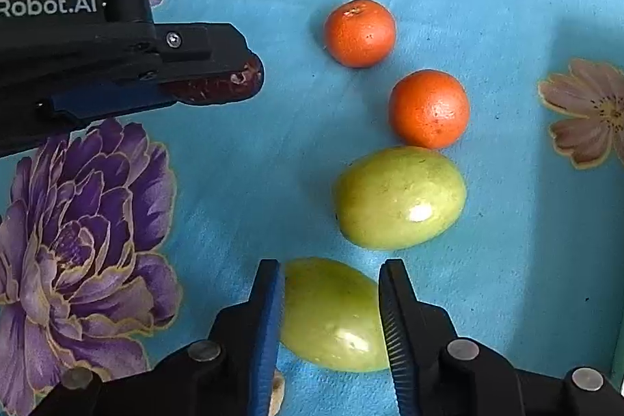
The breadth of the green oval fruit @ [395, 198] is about 48 mm.
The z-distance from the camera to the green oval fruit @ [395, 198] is 144 mm.
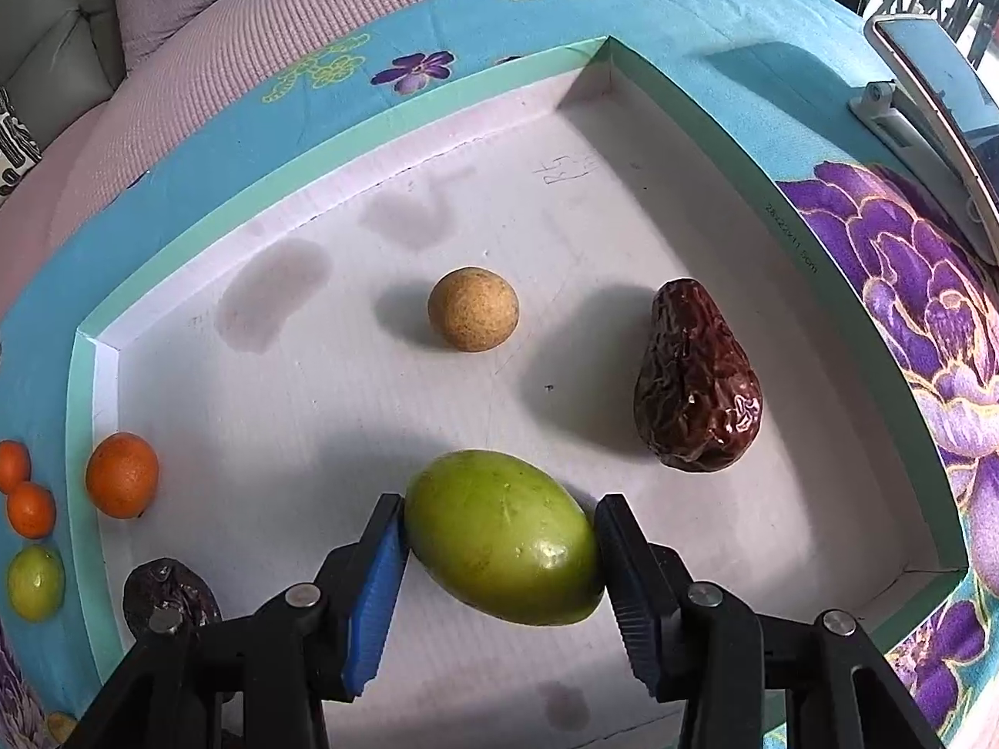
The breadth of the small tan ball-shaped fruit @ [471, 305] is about 26 mm.
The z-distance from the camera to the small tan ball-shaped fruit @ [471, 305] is 130 mm.
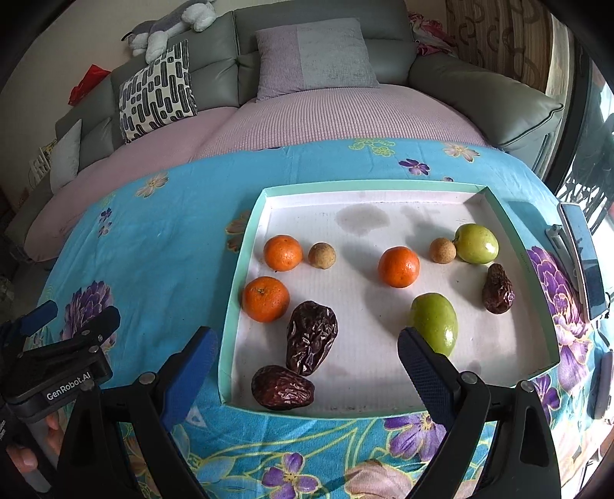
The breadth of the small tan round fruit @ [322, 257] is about 25 mm.
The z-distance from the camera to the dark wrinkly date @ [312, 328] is 159 mm.
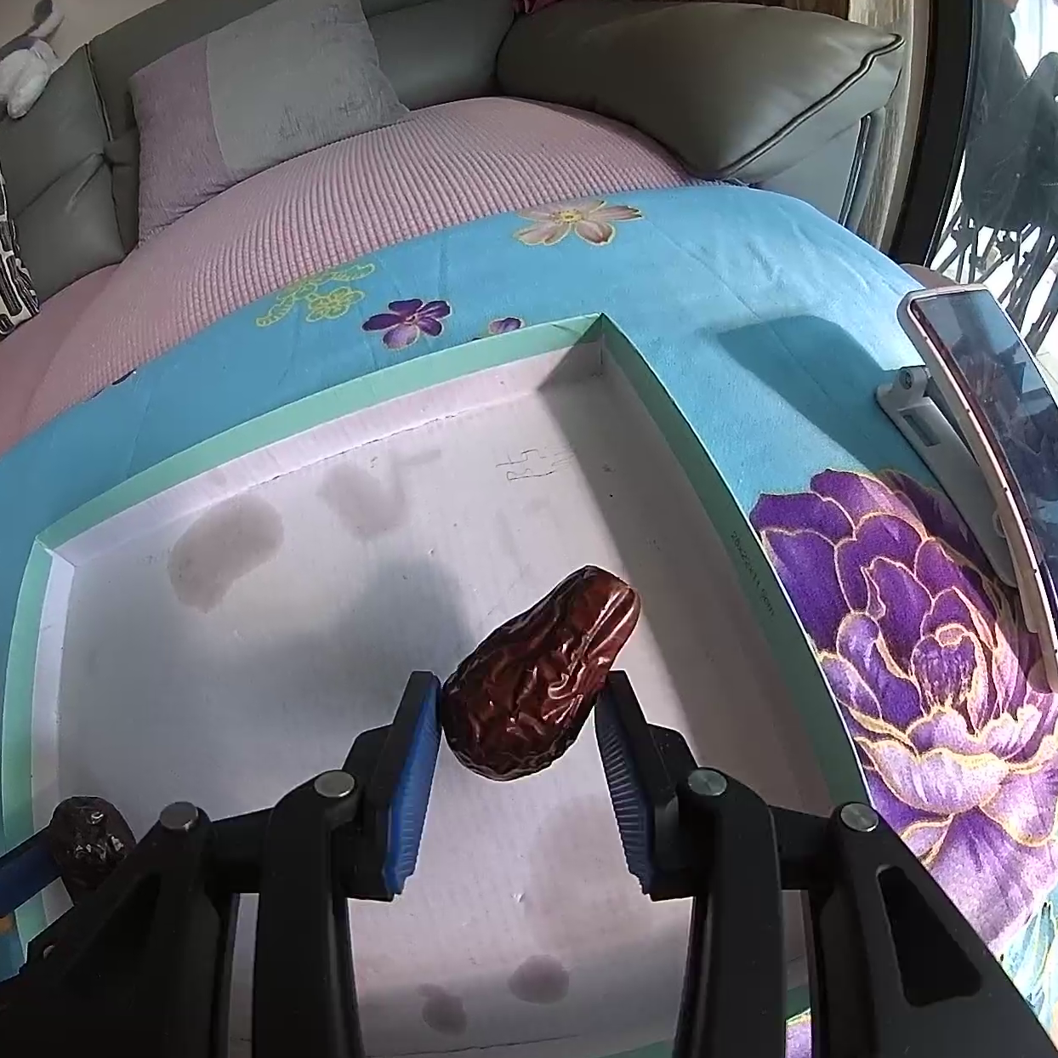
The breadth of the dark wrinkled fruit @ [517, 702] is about 27 mm.
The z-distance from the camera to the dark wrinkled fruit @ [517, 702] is 103 mm.
